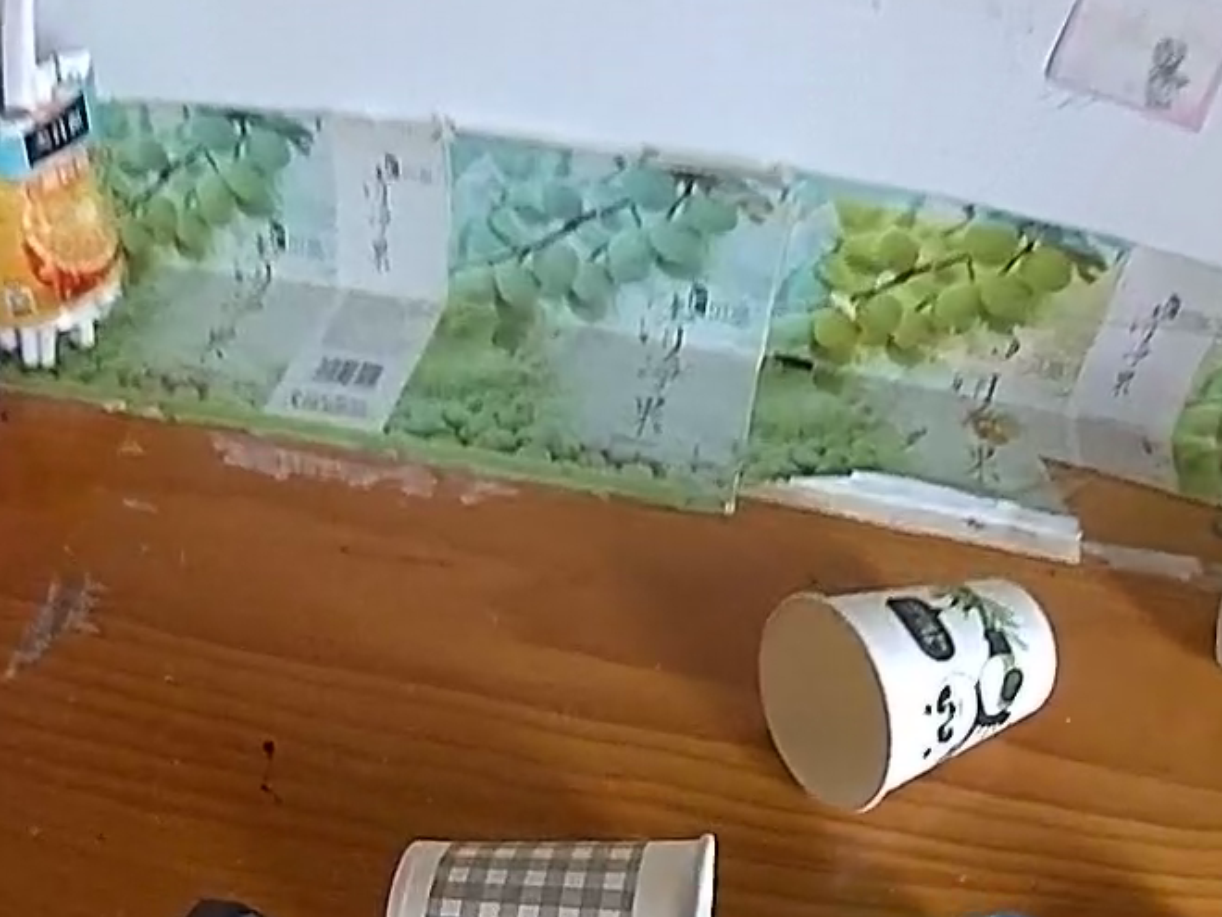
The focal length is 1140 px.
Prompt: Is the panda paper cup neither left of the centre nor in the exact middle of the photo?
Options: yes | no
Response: yes

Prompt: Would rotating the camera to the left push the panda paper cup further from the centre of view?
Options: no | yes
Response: yes

